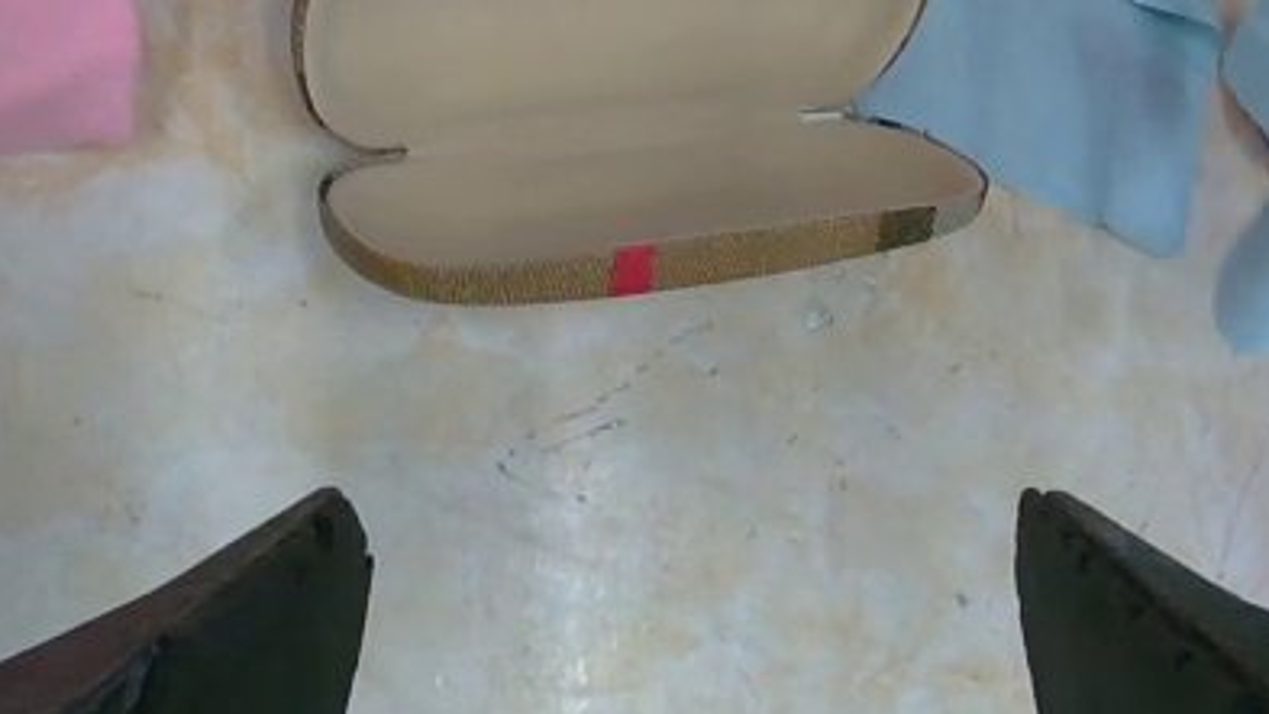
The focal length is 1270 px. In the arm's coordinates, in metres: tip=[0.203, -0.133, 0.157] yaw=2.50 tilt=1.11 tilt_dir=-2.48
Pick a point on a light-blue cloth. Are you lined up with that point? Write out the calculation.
Light-blue cloth: at (1067, 40)
Where the gripper would land if it went straight down: (393, 552)
Error right in the picture ≈ 0.204 m
Error up in the picture ≈ 0.160 m
Picture right, in the arm's axes = (cos(yaw), sin(yaw)) = (cos(2.50), sin(2.50)) = (-0.801, 0.598)
Picture up, in the arm's axes = (-sin(yaw), cos(yaw)) = (-0.598, -0.801)
Move = error right · picture right + error up · picture up = 0.204 · (-0.801, 0.598) + 0.160 · (-0.598, -0.801) = (-0.259, -0.006) m
Target = tip + move = (0.203, -0.133) + (-0.259, -0.006) = (-0.056, -0.139) m
Distance to move = √((-0.259)² + (-0.006)²) = 0.259 m
Lined up (within 0.02 m)? 0.259 ≥ 0.02, so no
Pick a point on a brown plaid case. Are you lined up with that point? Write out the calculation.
Brown plaid case: at (592, 85)
Where the gripper would land if it went straight down: (393, 552)
Error right in the picture ≈ 0.040 m
Error up in the picture ≈ 0.111 m
Picture right, in the arm's axes = (cos(yaw), sin(yaw)) = (cos(2.50), sin(2.50)) = (-0.801, 0.598)
Picture up, in the arm's axes = (-sin(yaw), cos(yaw)) = (-0.598, -0.801)
Move = error right · picture right + error up · picture up = 0.040 · (-0.801, 0.598) + 0.111 · (-0.598, -0.801) = (-0.098, -0.065) m
Target = tip + move = (0.203, -0.133) + (-0.098, -0.065) = (0.105, -0.198) m
Distance to move = √((-0.098)² + (-0.065)²) = 0.118 m
Lined up (within 0.02 m)? 0.118 ≥ 0.02, so no
